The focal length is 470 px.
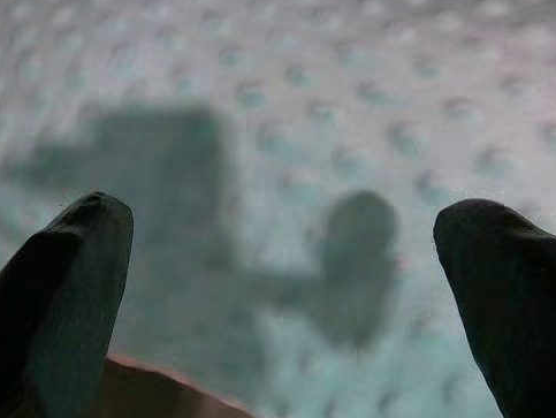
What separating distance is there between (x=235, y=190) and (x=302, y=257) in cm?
2.9

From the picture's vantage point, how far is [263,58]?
0.512 feet

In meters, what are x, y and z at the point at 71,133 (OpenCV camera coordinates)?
(-0.071, -0.026, 0.157)

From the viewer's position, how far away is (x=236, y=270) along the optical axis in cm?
15.1

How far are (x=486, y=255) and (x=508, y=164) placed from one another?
61 mm

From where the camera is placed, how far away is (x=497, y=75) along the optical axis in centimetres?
14.9

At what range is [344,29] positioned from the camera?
159 millimetres

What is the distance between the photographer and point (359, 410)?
0.516 ft

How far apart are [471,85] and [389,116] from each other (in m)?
0.027

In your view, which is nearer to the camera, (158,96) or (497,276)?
(497,276)

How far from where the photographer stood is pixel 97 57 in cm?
16.0

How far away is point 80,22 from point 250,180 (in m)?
0.090

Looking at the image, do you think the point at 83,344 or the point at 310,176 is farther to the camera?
the point at 310,176

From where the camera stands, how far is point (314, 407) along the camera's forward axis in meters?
0.165

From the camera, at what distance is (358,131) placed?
145 millimetres

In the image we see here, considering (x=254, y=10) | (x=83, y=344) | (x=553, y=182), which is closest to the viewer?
(x=83, y=344)

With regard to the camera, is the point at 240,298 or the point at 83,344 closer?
the point at 83,344

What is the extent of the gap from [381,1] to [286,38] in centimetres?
3.7

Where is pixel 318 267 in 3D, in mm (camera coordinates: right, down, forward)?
(12, 18, 146)

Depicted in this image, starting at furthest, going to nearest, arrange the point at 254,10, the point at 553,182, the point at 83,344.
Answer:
the point at 254,10, the point at 553,182, the point at 83,344

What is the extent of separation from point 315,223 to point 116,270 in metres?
0.067

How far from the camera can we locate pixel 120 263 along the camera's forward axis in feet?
0.322

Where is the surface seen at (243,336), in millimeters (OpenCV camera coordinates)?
(-12, 43, 160)
